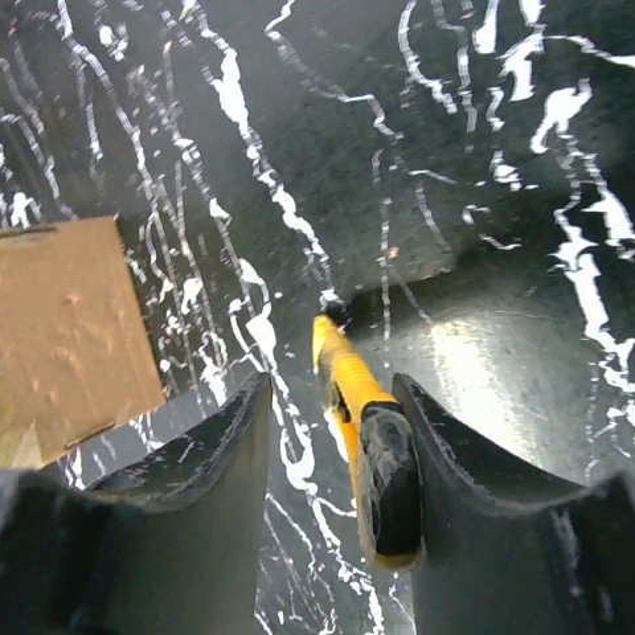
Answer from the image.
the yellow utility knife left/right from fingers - 0.4 inches right
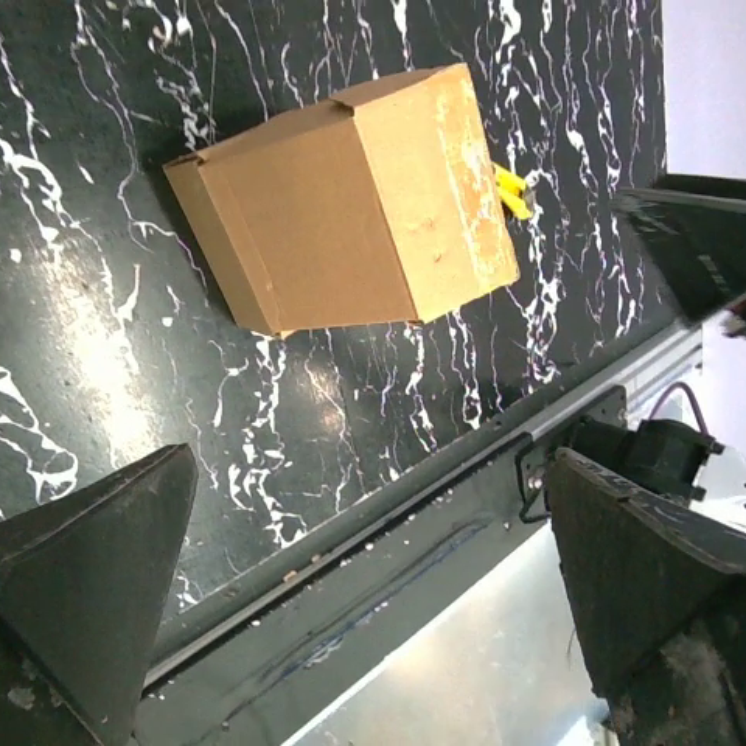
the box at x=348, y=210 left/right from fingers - 0.4 inches left
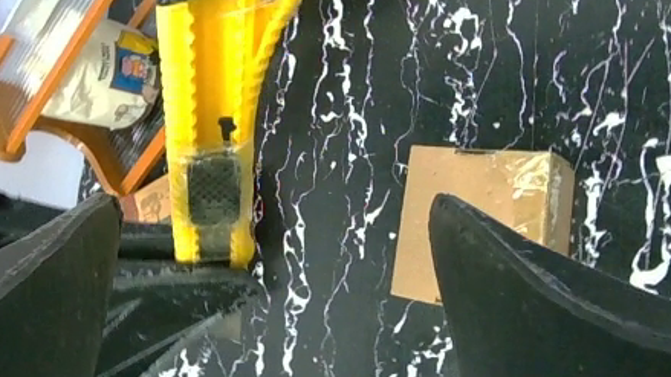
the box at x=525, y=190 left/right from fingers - 6.3 inches right
